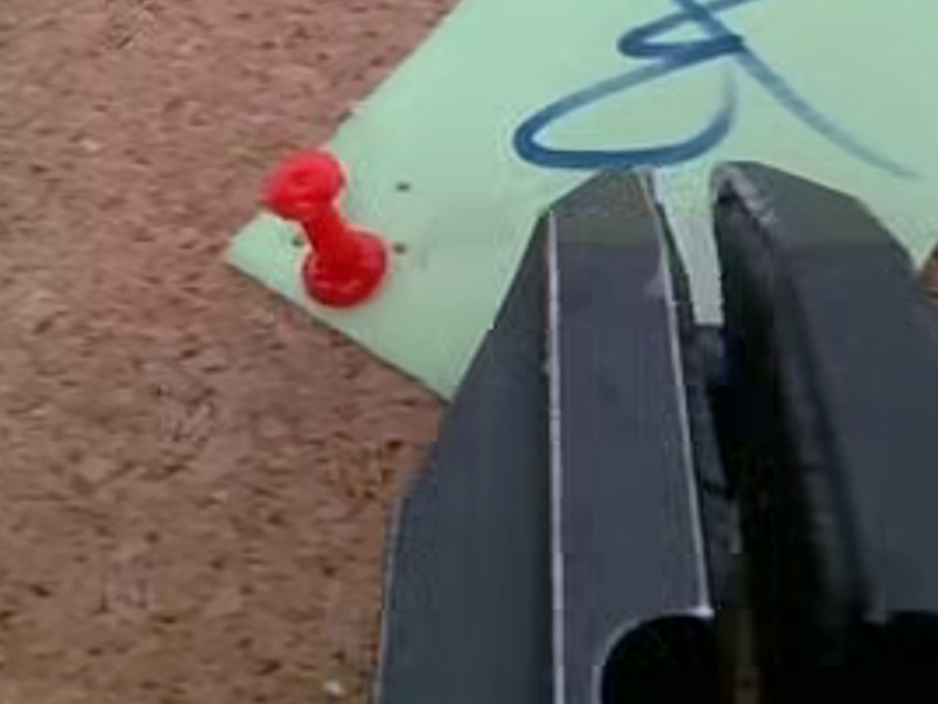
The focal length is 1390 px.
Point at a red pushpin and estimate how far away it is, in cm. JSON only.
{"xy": [330, 225], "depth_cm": 11.4}
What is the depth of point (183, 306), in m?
0.121
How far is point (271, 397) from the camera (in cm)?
11.3
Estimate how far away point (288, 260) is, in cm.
12.1
